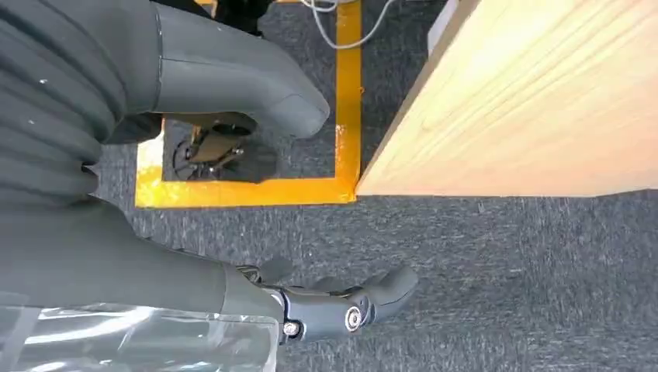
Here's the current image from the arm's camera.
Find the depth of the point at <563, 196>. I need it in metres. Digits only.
0.824
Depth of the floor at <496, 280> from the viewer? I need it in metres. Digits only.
0.794
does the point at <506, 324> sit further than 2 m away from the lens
no
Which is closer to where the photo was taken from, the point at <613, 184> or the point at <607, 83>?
point at <607, 83>
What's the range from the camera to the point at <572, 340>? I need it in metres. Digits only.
0.780
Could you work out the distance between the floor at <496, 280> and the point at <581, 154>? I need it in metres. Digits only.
0.447
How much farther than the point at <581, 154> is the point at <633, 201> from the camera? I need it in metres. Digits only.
0.402
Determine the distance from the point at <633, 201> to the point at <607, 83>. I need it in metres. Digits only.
0.836
